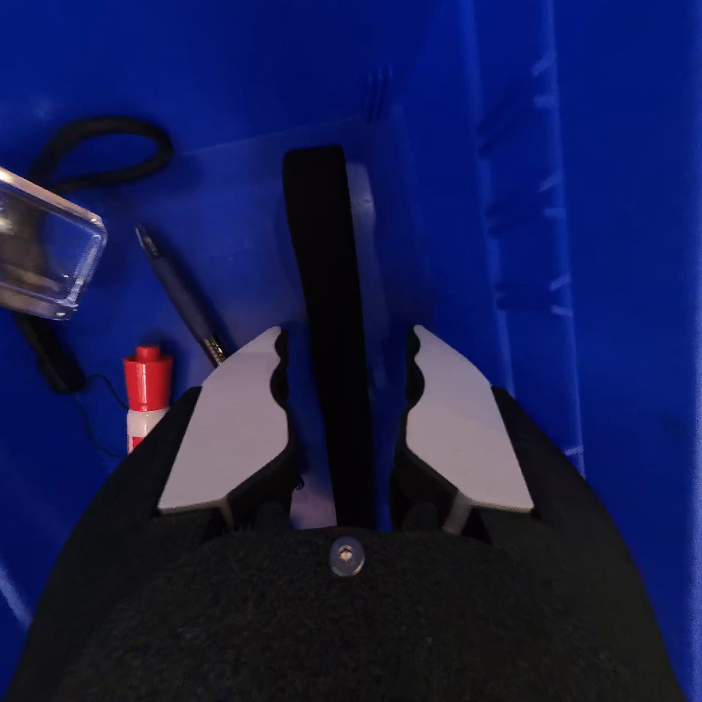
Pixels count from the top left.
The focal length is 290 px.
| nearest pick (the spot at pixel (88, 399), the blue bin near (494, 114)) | The blue bin near (494, 114). |
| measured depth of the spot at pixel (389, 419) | 6.2 inches. |
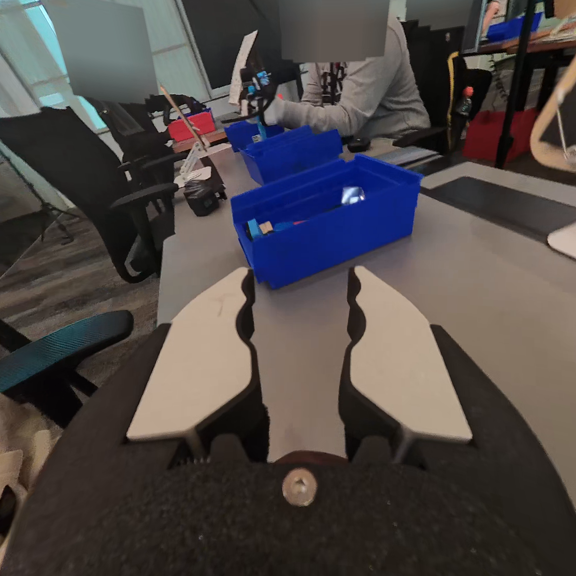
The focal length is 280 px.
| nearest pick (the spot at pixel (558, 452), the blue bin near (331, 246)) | The spot at pixel (558, 452). |
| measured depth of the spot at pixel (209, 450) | 2.6 inches. |
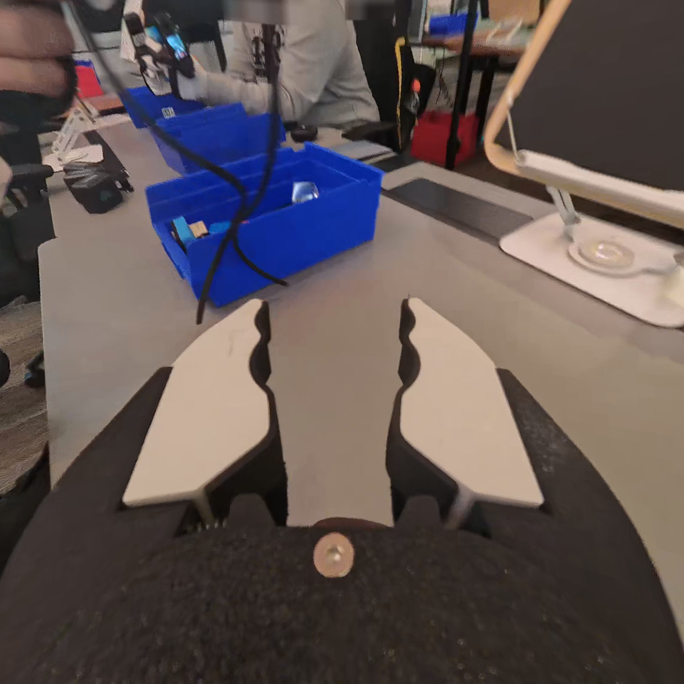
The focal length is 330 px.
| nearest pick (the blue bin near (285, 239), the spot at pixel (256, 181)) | The blue bin near (285, 239). |
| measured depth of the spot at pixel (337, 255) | 19.6 inches. |
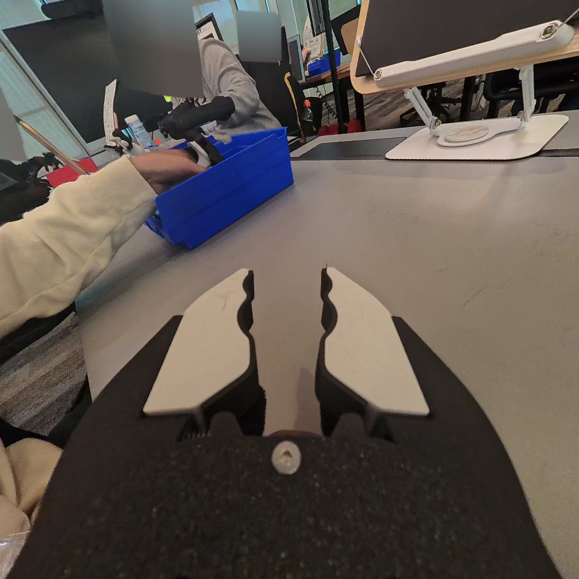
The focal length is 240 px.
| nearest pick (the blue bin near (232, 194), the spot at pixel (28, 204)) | The blue bin near (232, 194). |
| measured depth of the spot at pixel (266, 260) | 13.4 inches. |
